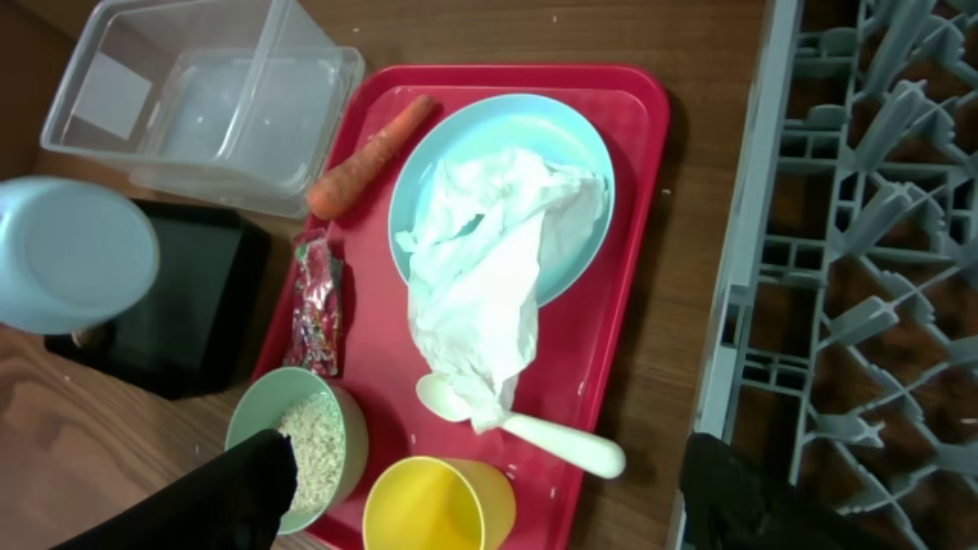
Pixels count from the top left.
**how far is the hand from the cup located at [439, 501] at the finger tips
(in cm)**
27.0 centimetres

